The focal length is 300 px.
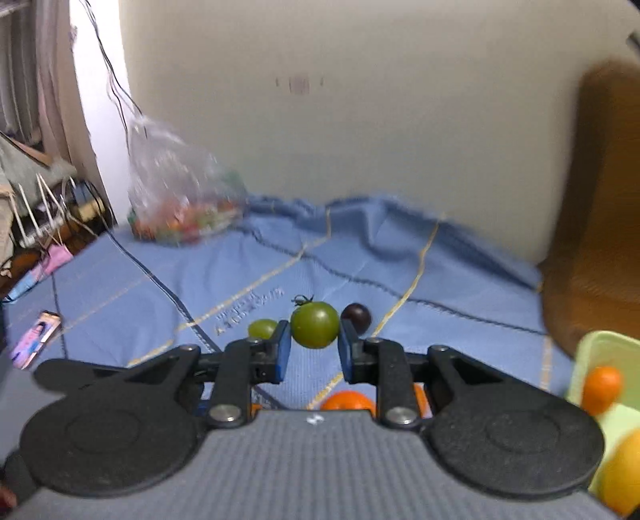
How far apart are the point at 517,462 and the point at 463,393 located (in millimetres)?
28

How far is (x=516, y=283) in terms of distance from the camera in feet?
0.940

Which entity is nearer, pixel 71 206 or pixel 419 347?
pixel 419 347

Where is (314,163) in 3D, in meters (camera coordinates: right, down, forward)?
(0.001, -0.142, 0.439)

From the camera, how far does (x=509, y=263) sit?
30.4 centimetres

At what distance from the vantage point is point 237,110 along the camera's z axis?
0.463m

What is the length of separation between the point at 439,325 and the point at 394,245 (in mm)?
137

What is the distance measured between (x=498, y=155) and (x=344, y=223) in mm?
225

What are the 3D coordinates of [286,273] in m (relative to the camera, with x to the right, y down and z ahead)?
(-0.033, 0.020, 0.362)

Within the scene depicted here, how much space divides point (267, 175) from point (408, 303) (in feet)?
1.107

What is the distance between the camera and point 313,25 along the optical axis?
31.2 centimetres

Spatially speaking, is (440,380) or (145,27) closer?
(440,380)

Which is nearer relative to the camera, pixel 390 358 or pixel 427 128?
pixel 390 358

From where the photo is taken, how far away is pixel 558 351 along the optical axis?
19.5 cm

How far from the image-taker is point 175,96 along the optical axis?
20.99 inches

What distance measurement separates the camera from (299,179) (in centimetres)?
46.9

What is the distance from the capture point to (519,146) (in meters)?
0.257
